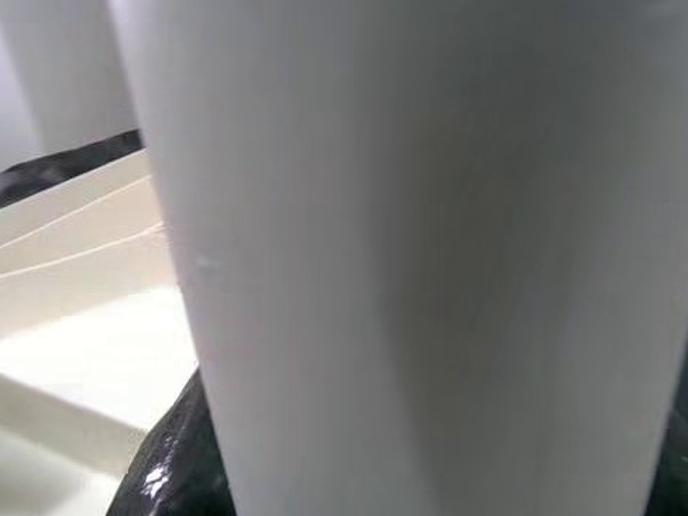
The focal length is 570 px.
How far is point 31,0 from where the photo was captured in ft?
2.771

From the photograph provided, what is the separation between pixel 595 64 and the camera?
1.79 inches

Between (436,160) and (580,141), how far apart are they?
12 millimetres

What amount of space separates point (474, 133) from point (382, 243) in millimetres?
13

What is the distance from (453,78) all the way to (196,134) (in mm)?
25

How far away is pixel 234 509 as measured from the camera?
0.202ft

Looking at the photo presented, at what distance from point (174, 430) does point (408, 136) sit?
0.140 feet

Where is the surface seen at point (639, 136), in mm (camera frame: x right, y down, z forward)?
(26, -11, 49)

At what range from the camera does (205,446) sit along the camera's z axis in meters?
0.063

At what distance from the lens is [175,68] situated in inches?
2.12

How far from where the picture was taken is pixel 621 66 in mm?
46

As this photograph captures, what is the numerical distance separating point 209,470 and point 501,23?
52 mm

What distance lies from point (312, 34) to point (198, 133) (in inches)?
0.61

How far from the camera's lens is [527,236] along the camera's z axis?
51mm

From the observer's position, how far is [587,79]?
4.6cm

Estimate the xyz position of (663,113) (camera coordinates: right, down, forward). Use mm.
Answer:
(28, -13, 49)

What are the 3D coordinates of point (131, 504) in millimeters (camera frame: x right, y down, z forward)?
(-22, 26, 60)

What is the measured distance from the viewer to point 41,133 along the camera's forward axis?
887mm
